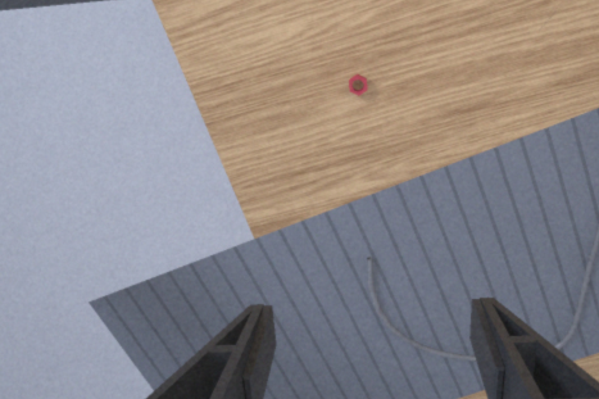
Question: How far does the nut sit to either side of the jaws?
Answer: Left by 0.6 cm.

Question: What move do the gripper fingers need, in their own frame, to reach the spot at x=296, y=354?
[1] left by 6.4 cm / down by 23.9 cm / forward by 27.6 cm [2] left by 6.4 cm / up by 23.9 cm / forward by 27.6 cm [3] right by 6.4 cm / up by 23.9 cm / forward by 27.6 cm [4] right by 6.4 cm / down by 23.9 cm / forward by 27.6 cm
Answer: [1]

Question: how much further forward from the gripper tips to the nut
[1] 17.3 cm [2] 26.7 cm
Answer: [2]

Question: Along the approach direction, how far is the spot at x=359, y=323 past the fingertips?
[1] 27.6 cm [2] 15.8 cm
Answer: [1]

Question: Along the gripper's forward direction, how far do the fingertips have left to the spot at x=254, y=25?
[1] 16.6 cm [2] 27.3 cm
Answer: [2]

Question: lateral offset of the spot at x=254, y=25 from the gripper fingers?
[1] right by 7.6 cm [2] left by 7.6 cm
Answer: [2]

